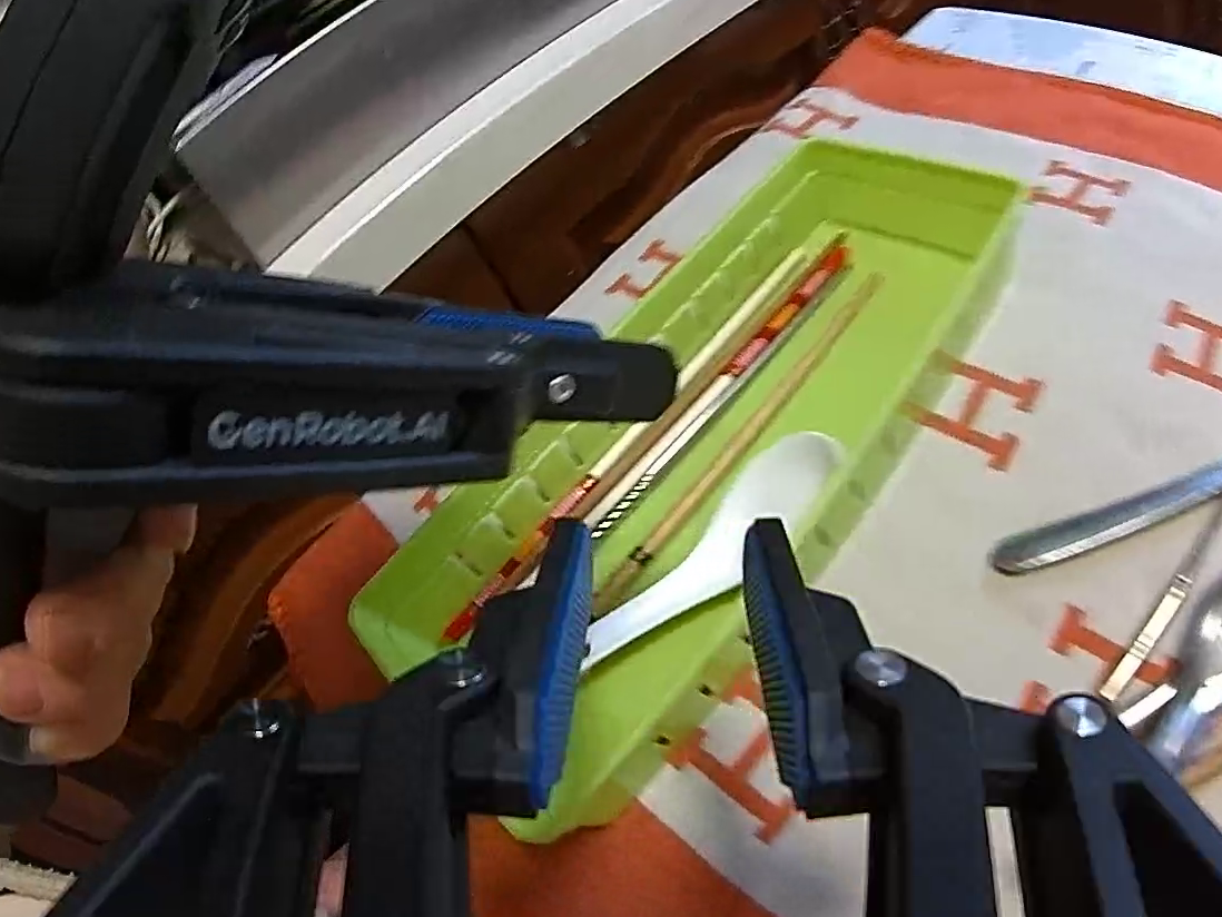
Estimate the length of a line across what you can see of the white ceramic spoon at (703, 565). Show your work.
Physical size ~ 10.3 cm
Edge pixels: (628, 643), (828, 437)
Size in pixels = sqrt((828 - 628)**2 + (643 - 437)**2) = 287 px
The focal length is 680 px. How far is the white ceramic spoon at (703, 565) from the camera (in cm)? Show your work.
Depth = focal length * physical size / size in pixels = 680 * 10.3 / 287 = 24.4 cm
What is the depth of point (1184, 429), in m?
0.202
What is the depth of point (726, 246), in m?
0.302
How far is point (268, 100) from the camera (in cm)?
30.8
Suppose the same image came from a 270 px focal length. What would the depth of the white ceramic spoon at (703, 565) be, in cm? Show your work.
Depth = focal length * physical size / size in pixels = 270 * 10.3 / 287 = 9.7 cm
